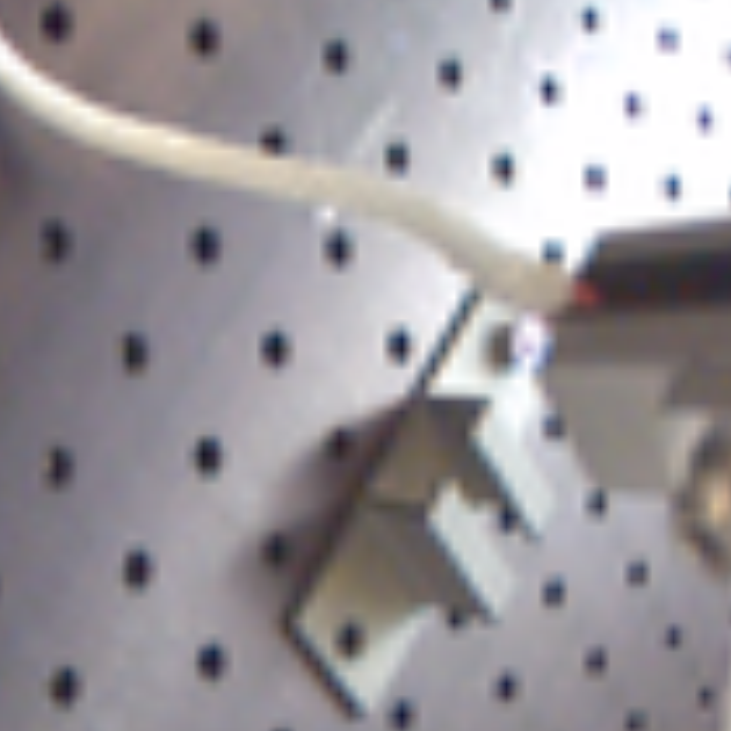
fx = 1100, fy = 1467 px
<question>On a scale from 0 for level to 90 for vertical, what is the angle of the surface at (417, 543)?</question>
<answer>90°</answer>
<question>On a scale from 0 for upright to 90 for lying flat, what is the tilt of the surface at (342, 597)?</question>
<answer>88°</answer>
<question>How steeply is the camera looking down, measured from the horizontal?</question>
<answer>55°</answer>
